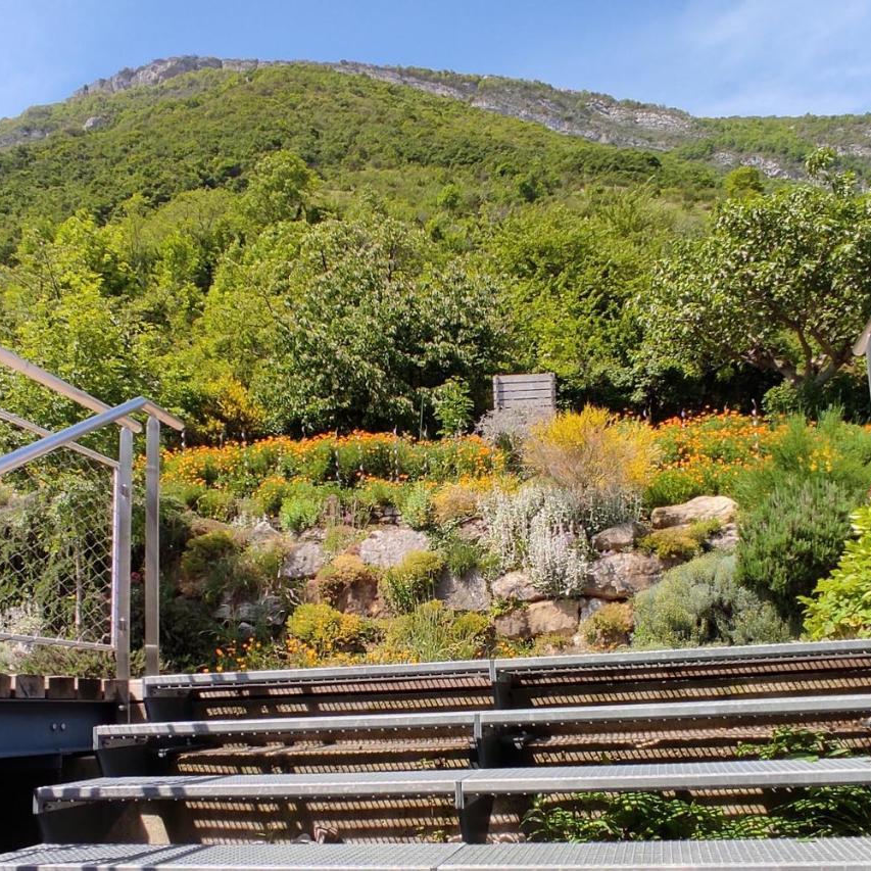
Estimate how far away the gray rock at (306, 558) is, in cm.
746.1
